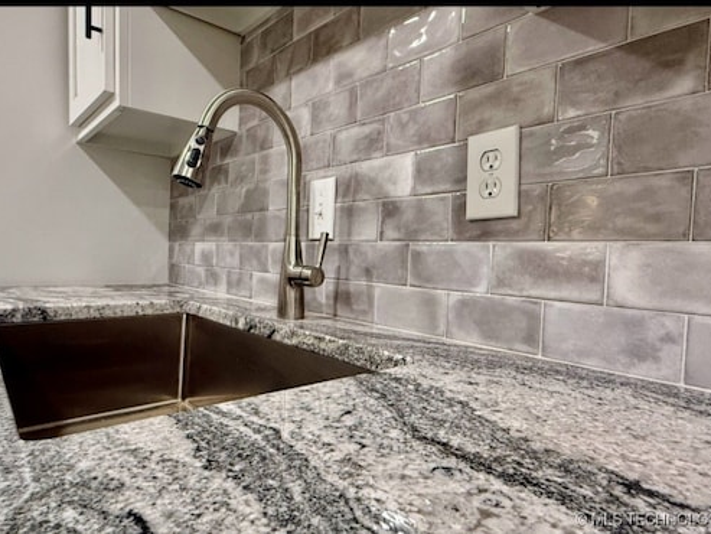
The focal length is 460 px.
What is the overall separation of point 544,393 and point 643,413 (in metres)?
0.08

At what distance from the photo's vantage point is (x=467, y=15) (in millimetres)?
673

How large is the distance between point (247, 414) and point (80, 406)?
744 mm

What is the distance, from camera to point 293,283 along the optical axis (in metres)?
0.82

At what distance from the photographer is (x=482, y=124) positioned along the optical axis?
0.65m

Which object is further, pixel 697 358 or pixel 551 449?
pixel 697 358

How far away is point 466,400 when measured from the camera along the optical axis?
402mm

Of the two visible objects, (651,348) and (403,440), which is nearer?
(403,440)

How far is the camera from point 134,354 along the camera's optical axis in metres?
0.94

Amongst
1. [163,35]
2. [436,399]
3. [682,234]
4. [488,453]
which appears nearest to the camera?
[488,453]

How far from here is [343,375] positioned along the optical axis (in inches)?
25.0

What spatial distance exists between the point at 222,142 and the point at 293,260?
63 centimetres

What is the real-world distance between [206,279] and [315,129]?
1.98 ft

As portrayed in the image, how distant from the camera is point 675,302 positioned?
1.59 feet

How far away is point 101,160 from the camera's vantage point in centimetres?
144

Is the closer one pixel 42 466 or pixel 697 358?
pixel 42 466

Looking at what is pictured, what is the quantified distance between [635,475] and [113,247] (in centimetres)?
156

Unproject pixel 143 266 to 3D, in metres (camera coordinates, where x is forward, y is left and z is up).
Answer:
(1.54, 0.73, 0.00)

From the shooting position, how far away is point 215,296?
1171 millimetres

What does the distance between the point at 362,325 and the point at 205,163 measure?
0.37 meters

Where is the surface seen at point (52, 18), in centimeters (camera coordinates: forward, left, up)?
(133, 91, 74)

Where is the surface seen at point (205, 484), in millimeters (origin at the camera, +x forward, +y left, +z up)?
(237, 79, -114)

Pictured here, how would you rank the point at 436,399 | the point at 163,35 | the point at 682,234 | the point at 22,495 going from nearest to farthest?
the point at 22,495, the point at 436,399, the point at 682,234, the point at 163,35
